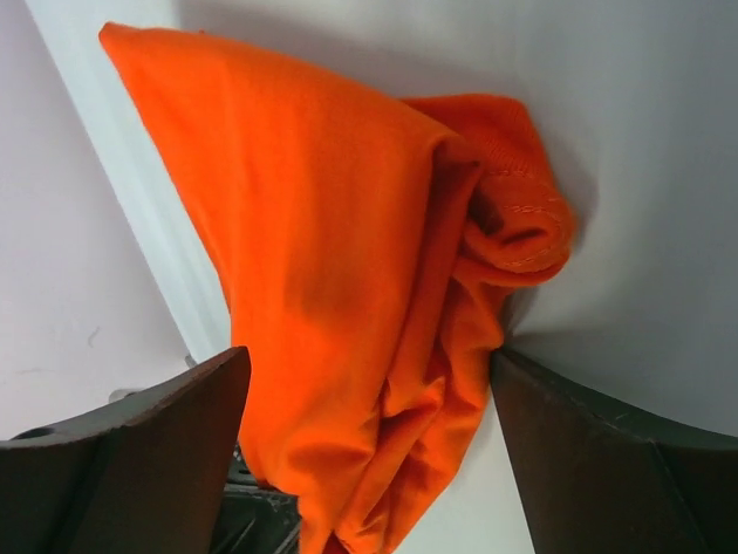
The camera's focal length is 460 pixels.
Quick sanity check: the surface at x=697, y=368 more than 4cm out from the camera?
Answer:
yes
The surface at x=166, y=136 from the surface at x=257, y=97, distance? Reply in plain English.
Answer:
Somewhere around 7.5cm.
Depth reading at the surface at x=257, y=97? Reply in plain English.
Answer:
I'd estimate 15.1cm.
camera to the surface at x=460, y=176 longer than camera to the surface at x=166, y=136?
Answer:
no
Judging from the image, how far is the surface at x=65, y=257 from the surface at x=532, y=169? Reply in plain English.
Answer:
77.4cm or so.
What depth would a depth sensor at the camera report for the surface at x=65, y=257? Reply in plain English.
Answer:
It's roughly 69.9cm from the lens.
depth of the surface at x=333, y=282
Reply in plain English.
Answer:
I'd estimate 15.6cm.
